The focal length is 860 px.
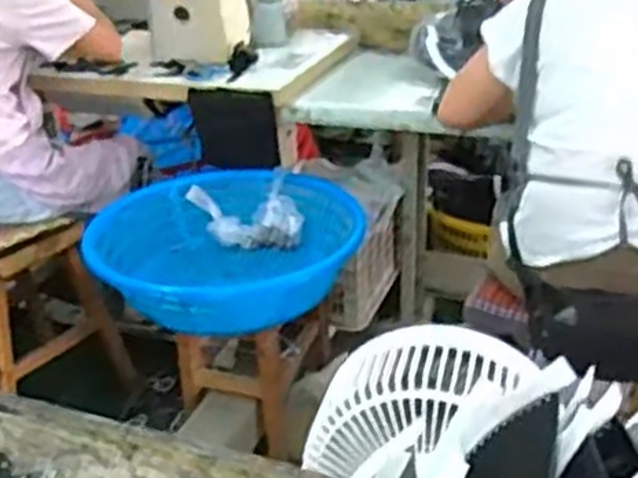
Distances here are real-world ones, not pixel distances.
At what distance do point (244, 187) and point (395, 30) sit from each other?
0.636 metres

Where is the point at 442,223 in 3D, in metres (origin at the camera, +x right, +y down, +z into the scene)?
(0.352, -0.045, 2.458)

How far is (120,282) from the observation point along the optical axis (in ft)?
5.285

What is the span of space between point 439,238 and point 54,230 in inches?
44.12

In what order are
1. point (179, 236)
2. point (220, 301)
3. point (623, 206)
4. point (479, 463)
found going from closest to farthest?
point (479, 463) < point (623, 206) < point (220, 301) < point (179, 236)

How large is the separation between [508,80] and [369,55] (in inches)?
26.35

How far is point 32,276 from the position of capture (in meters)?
2.451

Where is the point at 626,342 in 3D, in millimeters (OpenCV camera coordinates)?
(454, 153, 1277)

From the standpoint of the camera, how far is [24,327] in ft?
7.338

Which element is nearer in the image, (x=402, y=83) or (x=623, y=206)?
(x=623, y=206)

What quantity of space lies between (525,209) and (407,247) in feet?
2.767

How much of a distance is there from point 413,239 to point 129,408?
84.2cm

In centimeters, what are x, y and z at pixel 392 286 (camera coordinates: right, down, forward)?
(18.5, 11.9, 215.6)

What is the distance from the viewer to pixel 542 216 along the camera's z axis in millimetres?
1321

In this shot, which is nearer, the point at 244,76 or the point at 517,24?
the point at 517,24

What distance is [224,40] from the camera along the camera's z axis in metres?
1.918

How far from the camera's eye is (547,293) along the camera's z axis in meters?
1.301

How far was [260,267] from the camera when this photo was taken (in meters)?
1.835

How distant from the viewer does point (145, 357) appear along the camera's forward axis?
217.5 cm

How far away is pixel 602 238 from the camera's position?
1.263m

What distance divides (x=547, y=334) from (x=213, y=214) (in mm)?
865

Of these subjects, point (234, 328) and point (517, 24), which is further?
point (234, 328)

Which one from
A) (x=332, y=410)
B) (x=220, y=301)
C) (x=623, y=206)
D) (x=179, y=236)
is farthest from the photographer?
(x=179, y=236)
